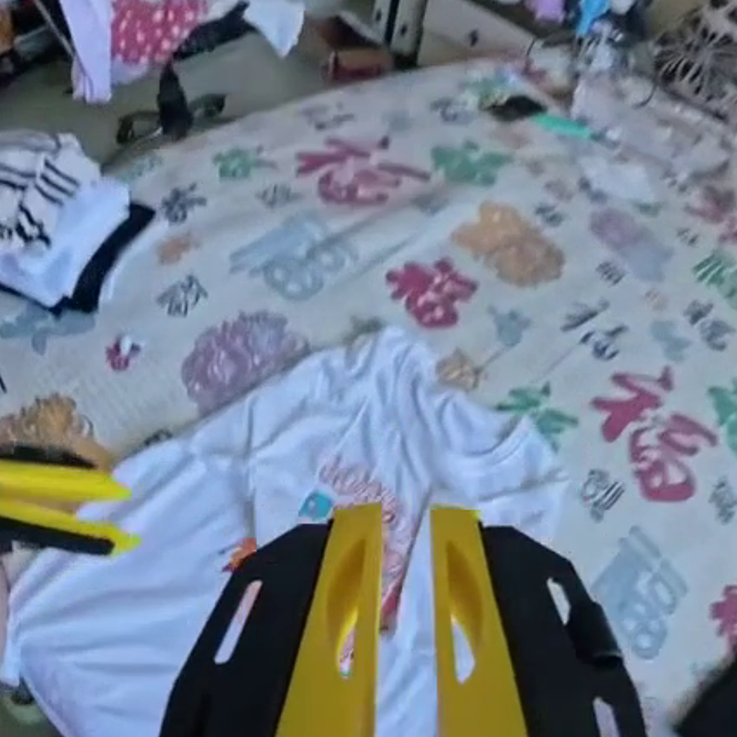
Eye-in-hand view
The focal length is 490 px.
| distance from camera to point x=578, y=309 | 73.5 centimeters. |
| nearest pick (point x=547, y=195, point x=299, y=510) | Point x=299, y=510. |
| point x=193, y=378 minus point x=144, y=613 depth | 15.4 centimeters. |
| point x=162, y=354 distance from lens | 61.6 centimeters. |
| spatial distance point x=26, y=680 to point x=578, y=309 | 91.1 centimeters. |
